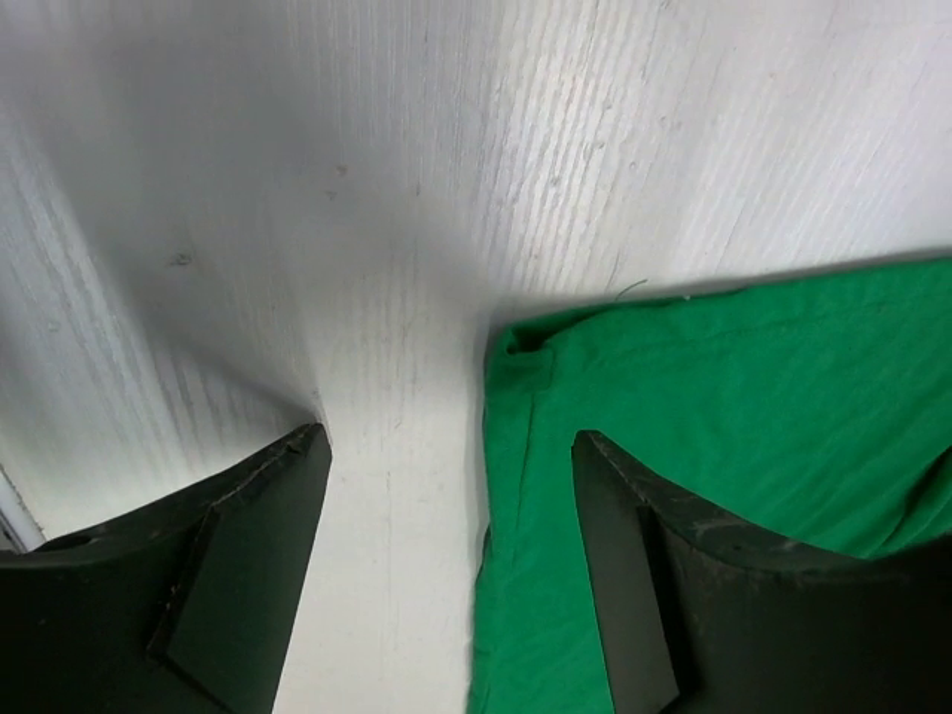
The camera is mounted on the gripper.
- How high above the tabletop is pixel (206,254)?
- About 0.000 m
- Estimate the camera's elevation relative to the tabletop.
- About 0.107 m
